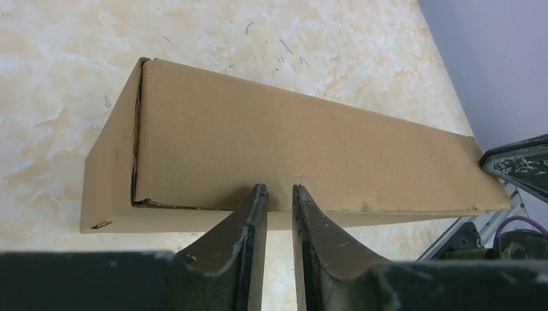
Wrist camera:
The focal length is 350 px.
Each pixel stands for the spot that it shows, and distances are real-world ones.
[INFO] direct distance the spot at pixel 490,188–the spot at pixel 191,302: 0.274 m
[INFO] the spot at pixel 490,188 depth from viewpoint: 0.253 m
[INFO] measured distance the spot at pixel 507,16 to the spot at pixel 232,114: 0.672 m
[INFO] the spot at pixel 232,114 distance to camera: 0.154 m
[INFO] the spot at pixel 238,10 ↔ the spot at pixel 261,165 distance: 0.307 m
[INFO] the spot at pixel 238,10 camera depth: 0.405 m
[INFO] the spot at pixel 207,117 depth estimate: 0.146 m
